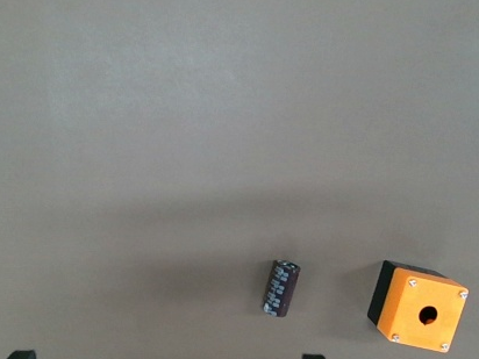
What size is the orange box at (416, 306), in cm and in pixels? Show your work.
True size ≈ 8.3 cm
Edges: (405, 344), (427, 272)
Apparent size = √((427 − 405)² + (344 − 272)²) = 75 px
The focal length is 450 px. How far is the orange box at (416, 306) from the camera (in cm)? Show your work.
Depth = focal length × true size ÷ apparent size = 450 × 8.3 ÷ 75 = 49.8 cm
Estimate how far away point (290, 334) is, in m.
0.554
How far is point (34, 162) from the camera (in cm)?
51.2
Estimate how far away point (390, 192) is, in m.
0.527
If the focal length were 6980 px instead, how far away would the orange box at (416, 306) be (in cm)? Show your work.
Depth = focal length × true size ÷ apparent size = 6980 × 8.3 ÷ 75 = 772.5 cm
